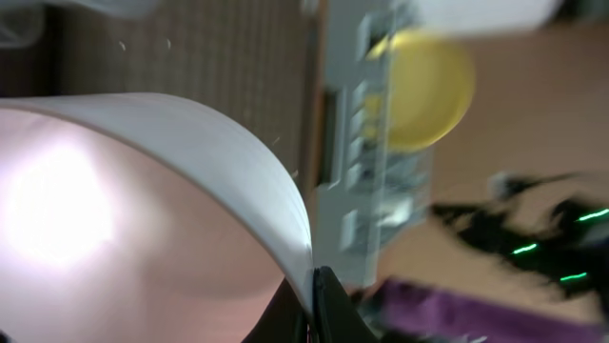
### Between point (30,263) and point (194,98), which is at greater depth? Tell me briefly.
My answer is point (194,98).

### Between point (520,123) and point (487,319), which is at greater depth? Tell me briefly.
My answer is point (487,319).

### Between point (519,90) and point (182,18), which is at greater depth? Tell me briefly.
My answer is point (519,90).

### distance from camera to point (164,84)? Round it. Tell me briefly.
Looks like 24 centimetres.

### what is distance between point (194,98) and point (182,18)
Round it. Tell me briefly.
~6 centimetres

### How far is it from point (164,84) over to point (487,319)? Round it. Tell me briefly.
Just about 126 centimetres.

